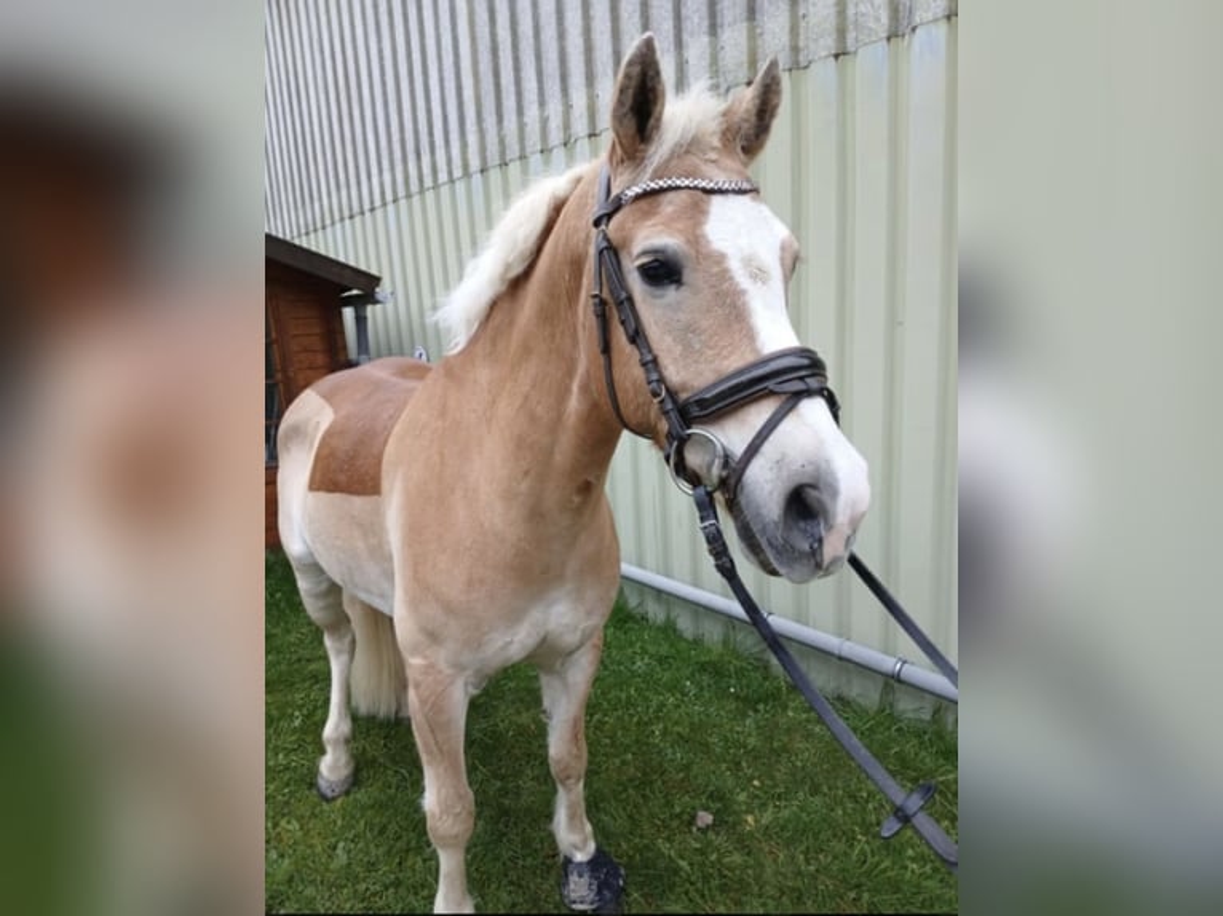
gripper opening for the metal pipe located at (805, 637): 6.0 centimeters
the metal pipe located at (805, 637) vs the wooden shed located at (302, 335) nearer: the metal pipe
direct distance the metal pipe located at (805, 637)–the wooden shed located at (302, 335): 341.2 centimeters
